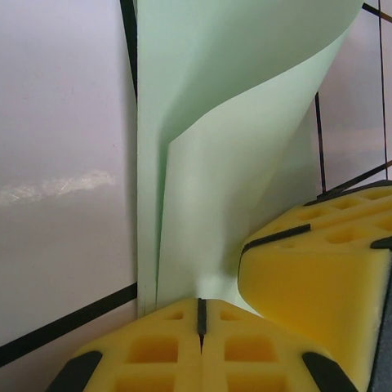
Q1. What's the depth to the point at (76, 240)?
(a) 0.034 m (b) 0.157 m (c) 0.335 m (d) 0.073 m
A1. (d) 0.073 m

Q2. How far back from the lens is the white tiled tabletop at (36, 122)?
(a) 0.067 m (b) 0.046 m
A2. (a) 0.067 m

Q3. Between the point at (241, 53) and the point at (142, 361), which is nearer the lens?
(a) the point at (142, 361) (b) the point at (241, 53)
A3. (a) the point at (142, 361)

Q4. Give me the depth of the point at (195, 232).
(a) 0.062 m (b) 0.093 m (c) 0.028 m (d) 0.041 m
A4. (b) 0.093 m

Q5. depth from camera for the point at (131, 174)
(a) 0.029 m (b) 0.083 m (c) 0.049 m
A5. (b) 0.083 m

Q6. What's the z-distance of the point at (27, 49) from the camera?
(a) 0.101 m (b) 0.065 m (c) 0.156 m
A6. (b) 0.065 m

